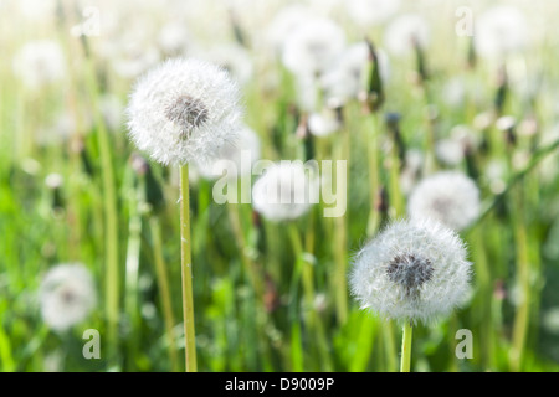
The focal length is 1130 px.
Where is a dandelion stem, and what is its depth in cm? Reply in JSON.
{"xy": [108, 216], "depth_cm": 70.1}
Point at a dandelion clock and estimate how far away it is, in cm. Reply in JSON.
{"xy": [184, 138], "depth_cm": 44.5}
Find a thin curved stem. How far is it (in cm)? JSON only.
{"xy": [185, 271], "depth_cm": 45.0}
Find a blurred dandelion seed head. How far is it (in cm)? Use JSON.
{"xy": [446, 200], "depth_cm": 66.4}
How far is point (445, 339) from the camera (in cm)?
66.9
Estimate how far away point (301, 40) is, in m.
0.797
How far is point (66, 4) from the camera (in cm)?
74.6
